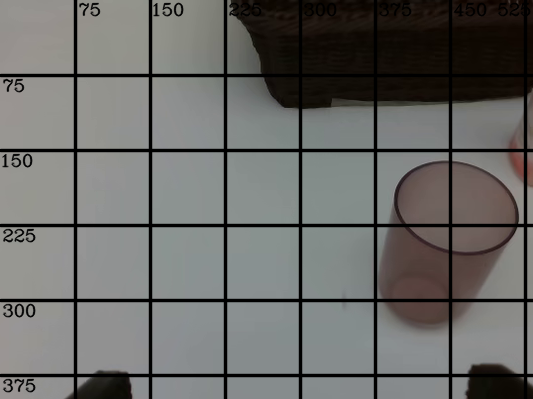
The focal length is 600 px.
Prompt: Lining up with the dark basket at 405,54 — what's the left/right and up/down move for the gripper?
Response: Adjust 97 mm right and 24 mm up.

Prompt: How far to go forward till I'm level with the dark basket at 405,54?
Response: Still 397 mm.

